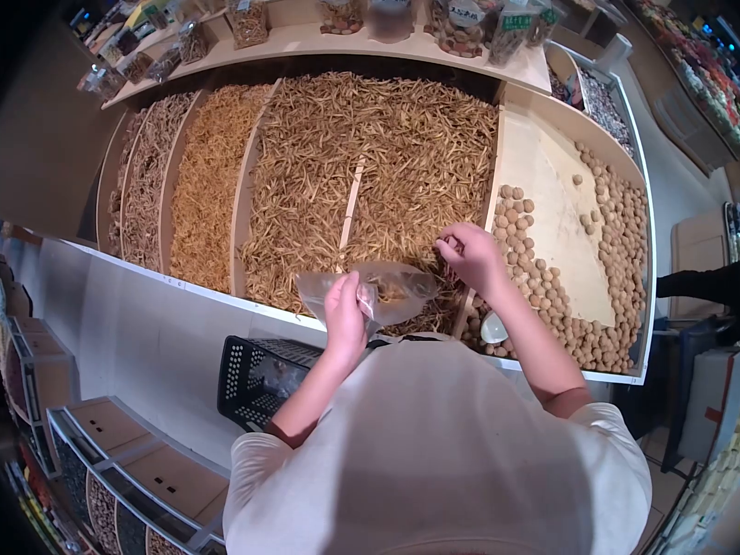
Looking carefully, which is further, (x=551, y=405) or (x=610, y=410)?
(x=551, y=405)

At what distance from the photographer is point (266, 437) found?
350 millimetres

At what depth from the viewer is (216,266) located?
0.746 metres

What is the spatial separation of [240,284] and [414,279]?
478 mm

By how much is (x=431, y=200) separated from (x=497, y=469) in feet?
1.711

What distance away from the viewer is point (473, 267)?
0.415 m

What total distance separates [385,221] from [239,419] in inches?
40.67

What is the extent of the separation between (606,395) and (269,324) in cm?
218.7

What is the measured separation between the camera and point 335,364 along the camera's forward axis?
40.6 cm

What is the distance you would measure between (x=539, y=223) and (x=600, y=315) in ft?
1.199

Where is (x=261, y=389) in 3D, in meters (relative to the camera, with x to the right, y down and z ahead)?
(-0.566, 0.564, 1.299)

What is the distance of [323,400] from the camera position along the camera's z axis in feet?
1.303

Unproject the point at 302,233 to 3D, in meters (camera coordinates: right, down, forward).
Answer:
(-0.156, -0.102, 0.634)

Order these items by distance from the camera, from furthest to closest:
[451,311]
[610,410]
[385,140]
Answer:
1. [451,311]
2. [385,140]
3. [610,410]

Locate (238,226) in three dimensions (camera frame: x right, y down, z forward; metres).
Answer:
(-0.337, -0.133, 0.665)

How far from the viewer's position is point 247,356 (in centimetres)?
122.4

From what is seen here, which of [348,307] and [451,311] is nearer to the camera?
[348,307]

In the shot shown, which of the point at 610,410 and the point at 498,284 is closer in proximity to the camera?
the point at 610,410

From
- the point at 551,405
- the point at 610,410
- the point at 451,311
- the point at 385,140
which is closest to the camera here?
the point at 610,410

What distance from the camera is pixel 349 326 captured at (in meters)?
0.404

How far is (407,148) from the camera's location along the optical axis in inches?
22.14

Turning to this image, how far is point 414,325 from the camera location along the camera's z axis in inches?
26.79

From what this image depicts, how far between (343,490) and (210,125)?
880 millimetres
